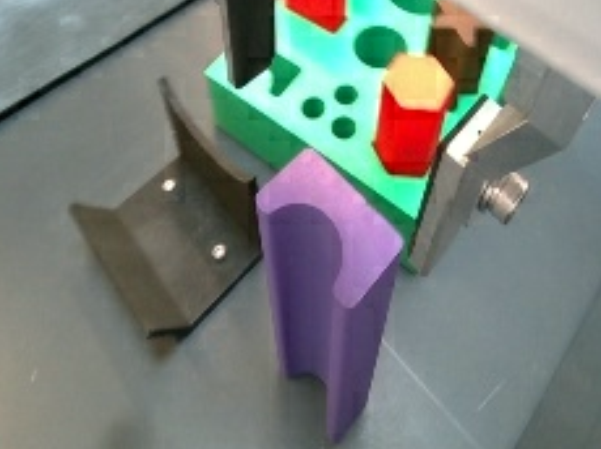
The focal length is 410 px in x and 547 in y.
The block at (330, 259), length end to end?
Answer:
close to 0.143 m
